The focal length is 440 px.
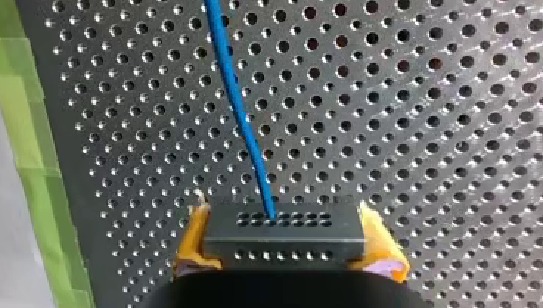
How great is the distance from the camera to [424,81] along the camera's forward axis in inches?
11.89

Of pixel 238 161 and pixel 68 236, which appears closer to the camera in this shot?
pixel 238 161

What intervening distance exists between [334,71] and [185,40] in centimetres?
10.9

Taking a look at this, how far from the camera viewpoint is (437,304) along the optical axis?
368 mm

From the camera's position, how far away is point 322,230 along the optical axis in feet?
0.368

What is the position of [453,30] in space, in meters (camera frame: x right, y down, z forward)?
(0.117, -0.080, 0.287)

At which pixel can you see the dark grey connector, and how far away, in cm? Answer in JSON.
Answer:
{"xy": [284, 240], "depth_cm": 11.0}

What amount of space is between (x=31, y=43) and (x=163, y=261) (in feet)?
0.678

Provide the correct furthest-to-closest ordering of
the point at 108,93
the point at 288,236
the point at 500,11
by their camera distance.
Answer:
1. the point at 108,93
2. the point at 500,11
3. the point at 288,236

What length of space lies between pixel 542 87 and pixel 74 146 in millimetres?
350

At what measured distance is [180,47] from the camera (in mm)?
321

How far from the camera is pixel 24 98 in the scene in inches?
14.09

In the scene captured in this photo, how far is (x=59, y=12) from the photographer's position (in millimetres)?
326

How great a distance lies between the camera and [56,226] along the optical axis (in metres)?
0.404

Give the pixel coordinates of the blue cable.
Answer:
(235, 96)

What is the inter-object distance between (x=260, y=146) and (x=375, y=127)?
0.087 m

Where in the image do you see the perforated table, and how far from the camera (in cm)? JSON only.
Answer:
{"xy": [441, 103], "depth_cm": 30.5}

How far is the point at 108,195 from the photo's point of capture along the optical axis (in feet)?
1.249

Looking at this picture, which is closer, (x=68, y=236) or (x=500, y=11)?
(x=500, y=11)

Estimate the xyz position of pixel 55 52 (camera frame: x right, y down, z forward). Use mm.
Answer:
(-162, -77, 339)
